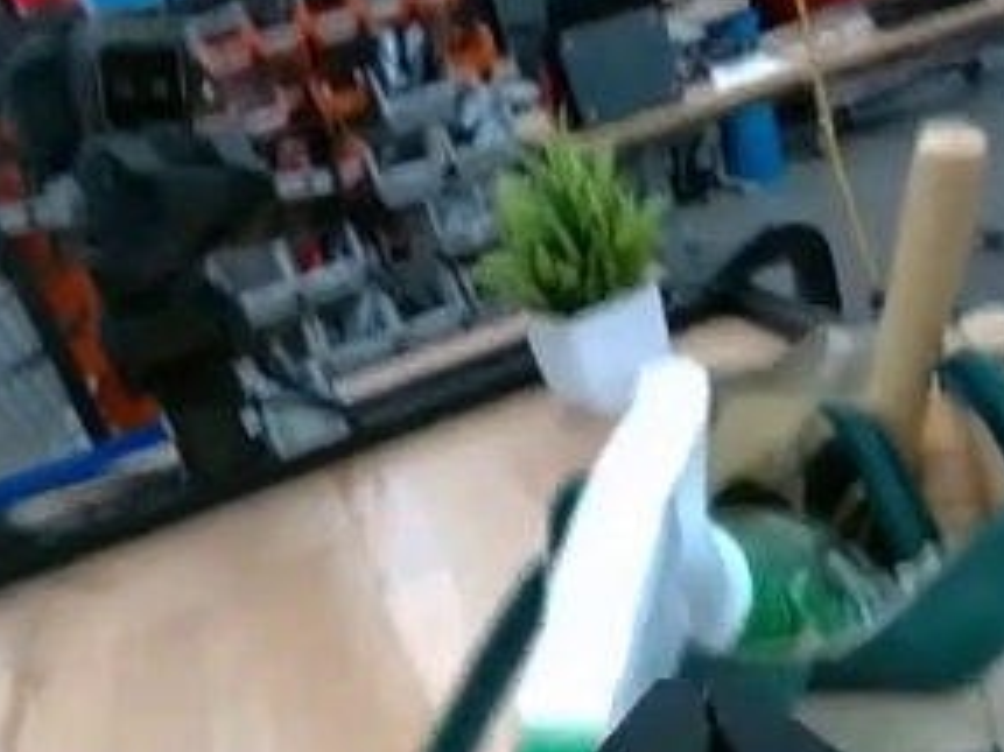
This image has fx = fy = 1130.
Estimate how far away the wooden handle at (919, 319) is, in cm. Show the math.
Physical size ≈ 7.6 cm
Opposite edges: (896, 436), (958, 124)
Size in pixels = √((958 − 896)² + (436 − 124)²) = 318 px
Depth = focal length × physical size / size in pixels = 1130 × 7.6 / 318 = 27.0 cm
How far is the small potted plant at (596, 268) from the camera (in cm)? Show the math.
Physical size ≈ 9.0 cm
Opposite edges: (529, 312), (658, 229)
Size in pixels = √((658 − 529)² + (312 − 229)²) = 153 px
Depth = focal length × physical size / size in pixels = 1130 × 9.0 / 153 = 66.5 cm
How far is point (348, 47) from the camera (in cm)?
215.1
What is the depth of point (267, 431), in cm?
77.4
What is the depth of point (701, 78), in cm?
238.2
